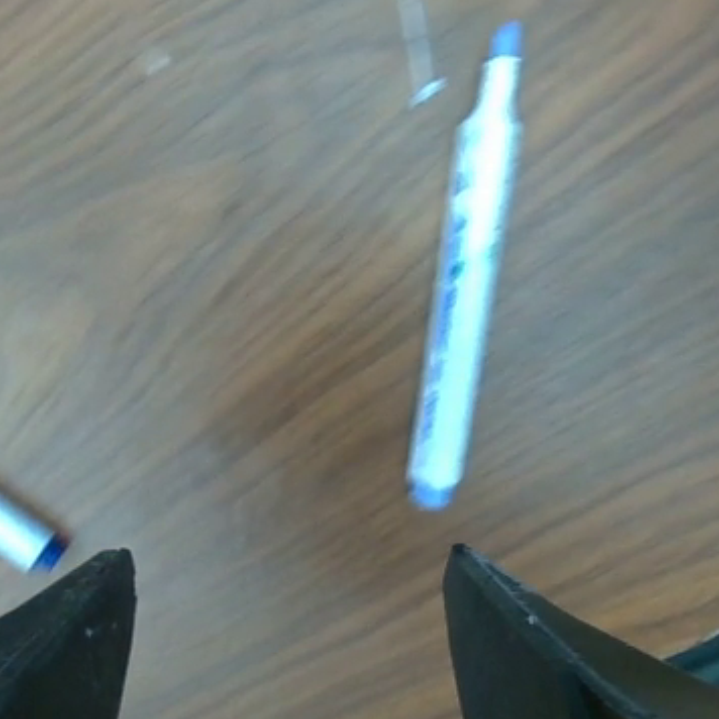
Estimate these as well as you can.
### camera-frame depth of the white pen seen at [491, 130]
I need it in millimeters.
around 184 mm

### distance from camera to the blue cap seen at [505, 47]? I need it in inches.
around 7.1 in

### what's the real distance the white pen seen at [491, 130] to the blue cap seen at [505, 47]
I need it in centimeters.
around 1.8 cm

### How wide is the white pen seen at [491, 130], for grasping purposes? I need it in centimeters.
around 1.5 cm

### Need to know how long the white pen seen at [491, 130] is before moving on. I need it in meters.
around 0.116 m

